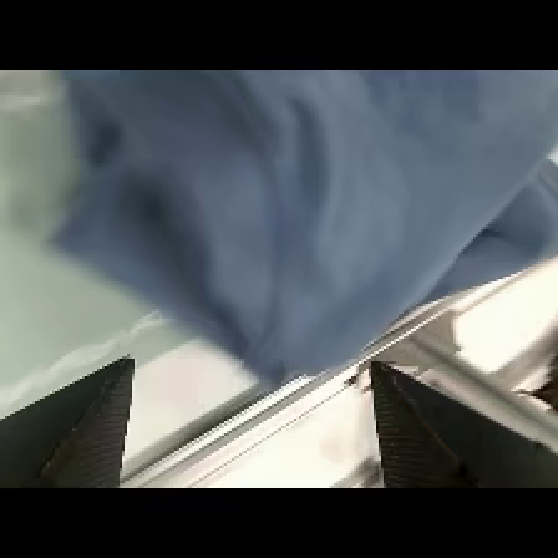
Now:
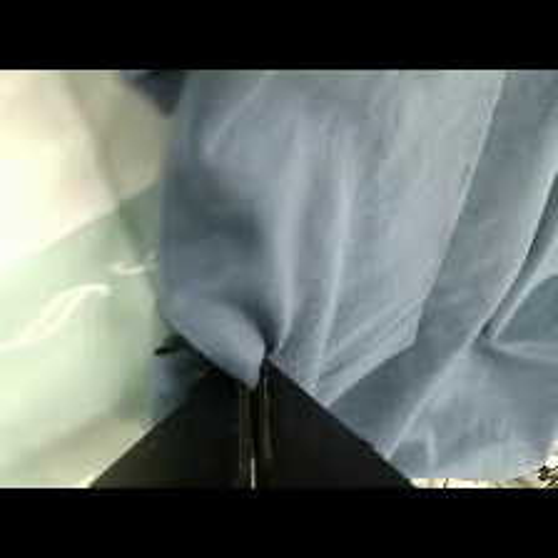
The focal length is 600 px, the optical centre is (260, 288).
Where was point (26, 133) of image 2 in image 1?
out of view
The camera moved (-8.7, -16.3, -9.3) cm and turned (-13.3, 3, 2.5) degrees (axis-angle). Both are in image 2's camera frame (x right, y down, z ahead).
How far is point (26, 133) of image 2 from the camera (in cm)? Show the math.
In image 1: out of view, so can't triangulate
Depth ≈ 11.9 cm
